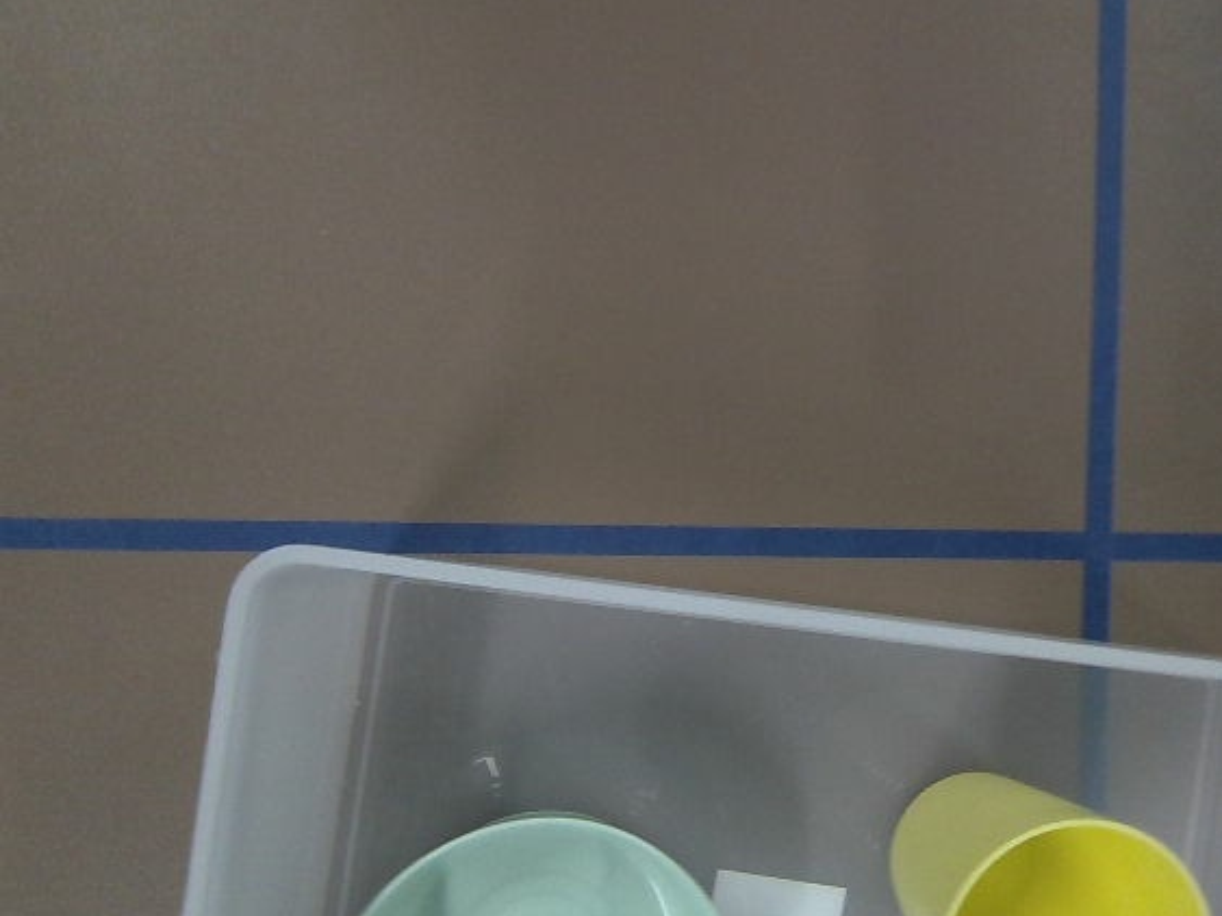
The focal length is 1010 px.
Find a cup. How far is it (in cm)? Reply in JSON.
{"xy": [1025, 891], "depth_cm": 34.3}
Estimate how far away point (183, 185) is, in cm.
32.4
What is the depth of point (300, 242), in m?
0.33
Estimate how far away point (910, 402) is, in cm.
34.6
